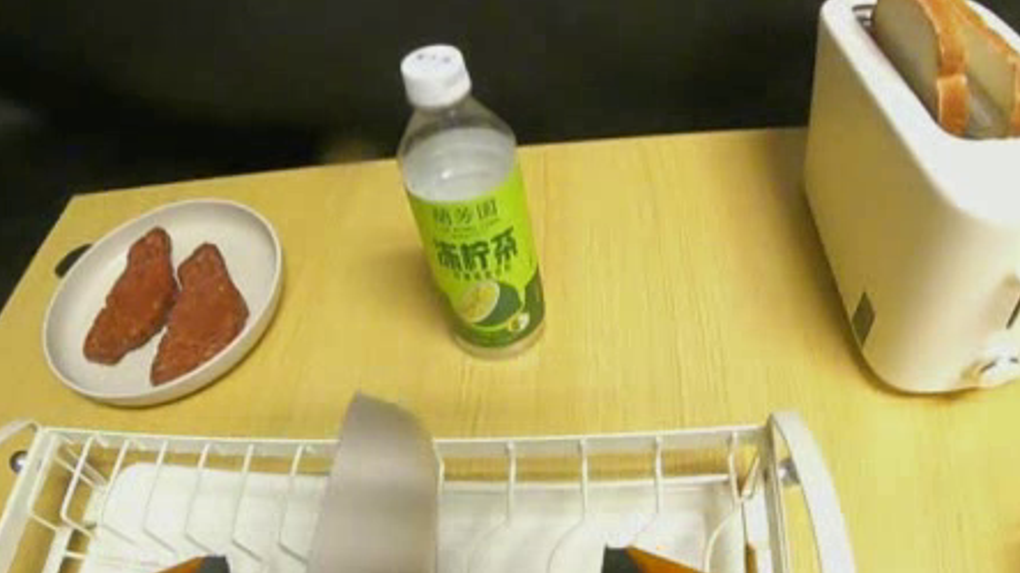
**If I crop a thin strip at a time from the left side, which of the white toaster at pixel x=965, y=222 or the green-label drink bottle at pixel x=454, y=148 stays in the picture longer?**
The white toaster.

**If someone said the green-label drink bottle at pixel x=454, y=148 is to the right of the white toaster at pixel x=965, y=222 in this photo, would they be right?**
No.

